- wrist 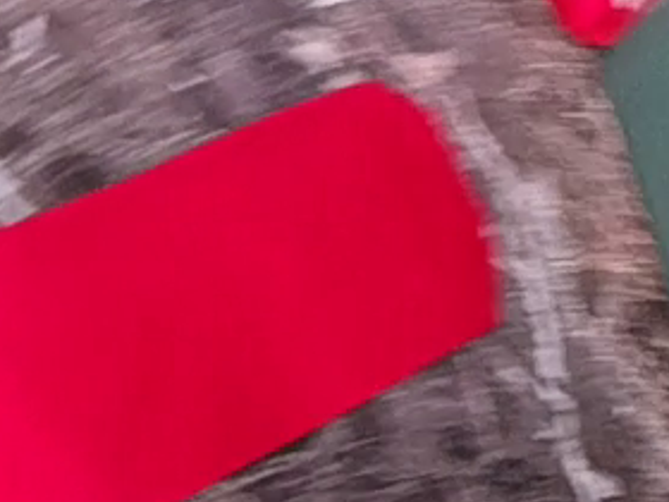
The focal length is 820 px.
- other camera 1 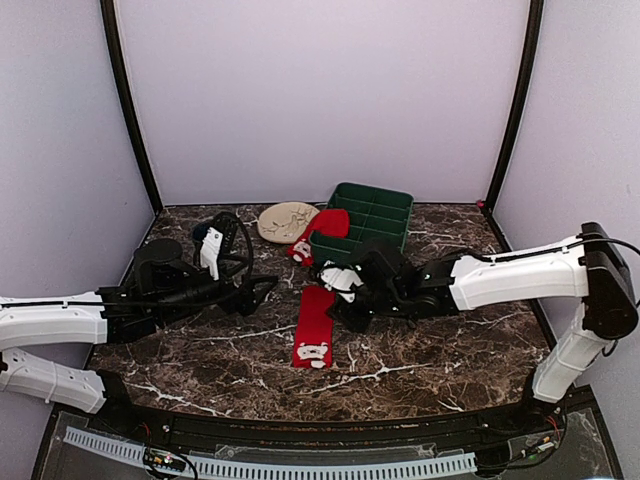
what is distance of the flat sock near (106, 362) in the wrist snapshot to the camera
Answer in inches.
7.4 in
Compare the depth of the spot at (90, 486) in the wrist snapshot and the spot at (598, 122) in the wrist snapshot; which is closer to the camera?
The spot at (90, 486) in the wrist snapshot
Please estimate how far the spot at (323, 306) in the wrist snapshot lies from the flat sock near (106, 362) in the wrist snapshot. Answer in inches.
2.3 in
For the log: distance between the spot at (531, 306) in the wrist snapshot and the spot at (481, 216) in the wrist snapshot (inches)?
1.2 in
